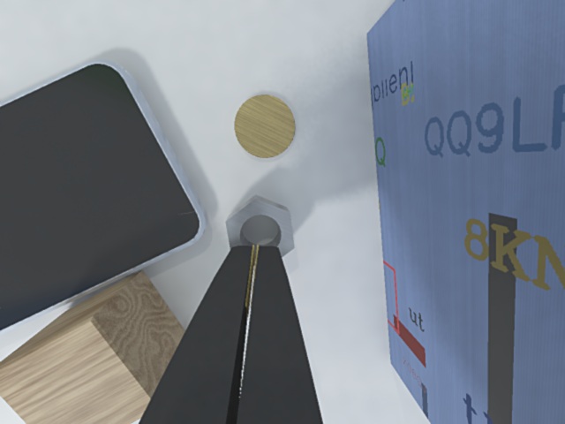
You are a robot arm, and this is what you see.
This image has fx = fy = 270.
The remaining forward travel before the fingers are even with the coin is 1.5 inches.
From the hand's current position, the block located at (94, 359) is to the left.
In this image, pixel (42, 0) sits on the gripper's left.
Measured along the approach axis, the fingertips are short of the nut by 0.5 inches.
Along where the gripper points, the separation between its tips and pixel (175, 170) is 0.8 inches.
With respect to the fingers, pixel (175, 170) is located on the left.
